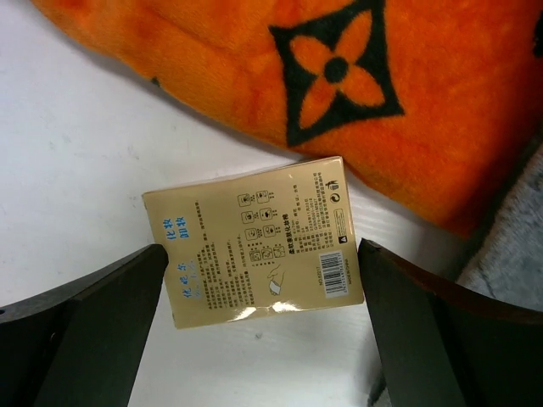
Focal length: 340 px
- Camera distance of the small gold packet seen at (254, 242)? No need to be exact.
- 14 cm.
- I need to know: is the surface at (406, 59) nearer the camera than the surface at (0, 134) is? Answer yes or no.
- Yes.
- what is the distance from camera to the surface at (73, 177) minus the distance to the surface at (362, 73)
No need to be exact.
- 5 cm.
- How far back from the lens is the surface at (321, 30)? No need to be exact.
- 13 cm.
